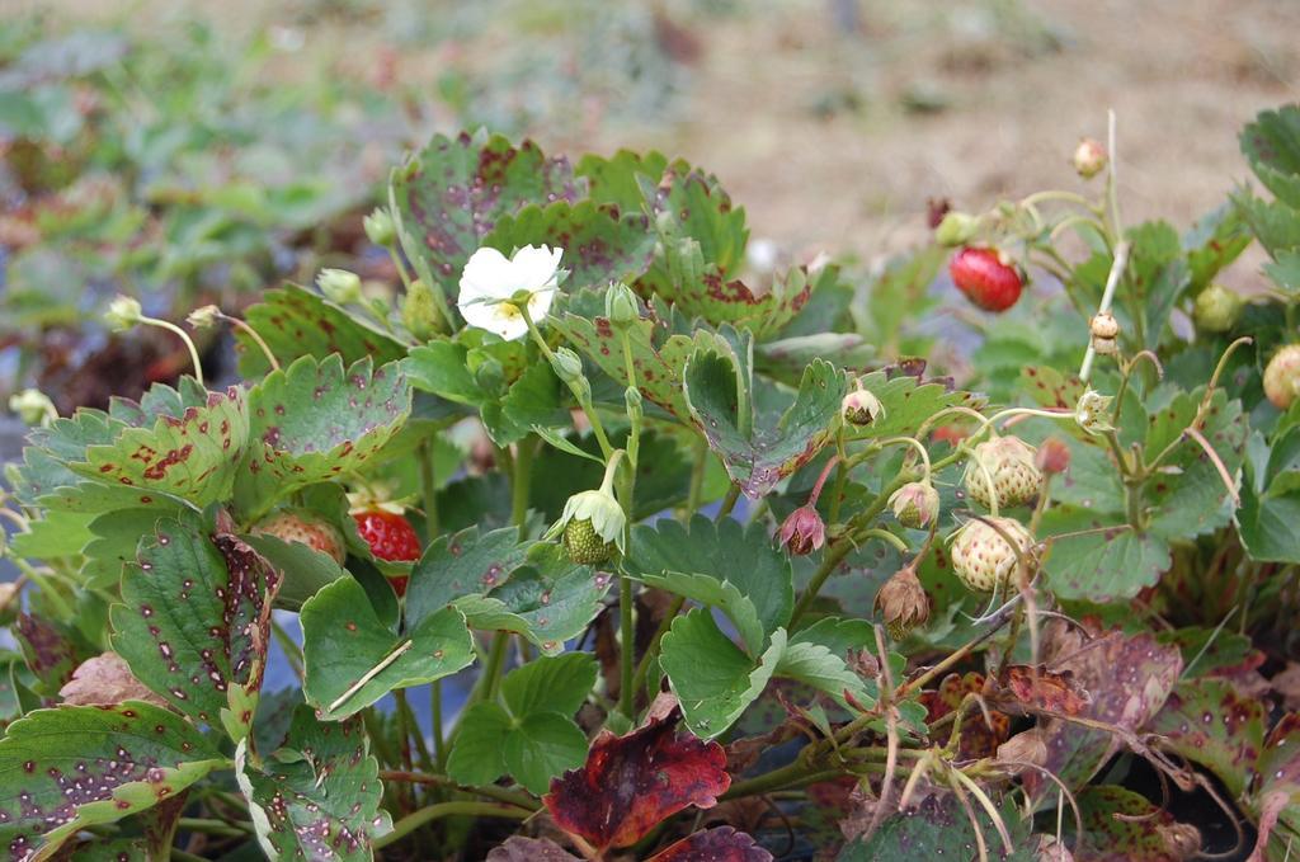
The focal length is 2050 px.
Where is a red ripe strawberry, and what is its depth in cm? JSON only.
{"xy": [389, 540], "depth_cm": 57.1}
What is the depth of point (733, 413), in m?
0.514
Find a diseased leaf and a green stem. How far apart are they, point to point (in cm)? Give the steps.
Diseased leaf: at (197, 621), depth ≈ 51.2 cm
Green stem: at (447, 811), depth ≈ 54.6 cm
Difference across the image ≈ 8.0 cm
Depth difference = 54.6 - 51.2 = 3.4 cm
Distance = sqrt(difference across the image^2 + depth difference^2) = sqrt(8.0^2 + 3.4^2) = 8.7 cm
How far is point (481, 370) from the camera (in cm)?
53.3
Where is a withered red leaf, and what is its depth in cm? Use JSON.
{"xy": [637, 783], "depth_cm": 51.4}
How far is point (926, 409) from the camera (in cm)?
50.7
